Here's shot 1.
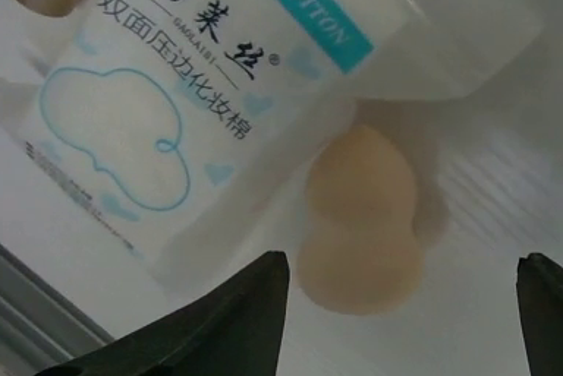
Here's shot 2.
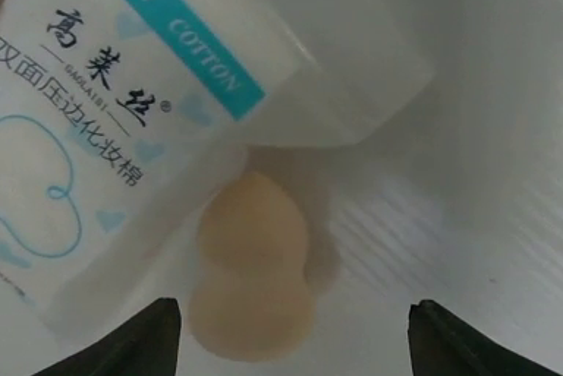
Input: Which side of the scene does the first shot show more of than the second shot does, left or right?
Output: Left.
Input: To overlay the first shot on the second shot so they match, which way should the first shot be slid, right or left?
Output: Left.
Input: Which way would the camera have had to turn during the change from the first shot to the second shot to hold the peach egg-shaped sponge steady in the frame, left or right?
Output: Left.
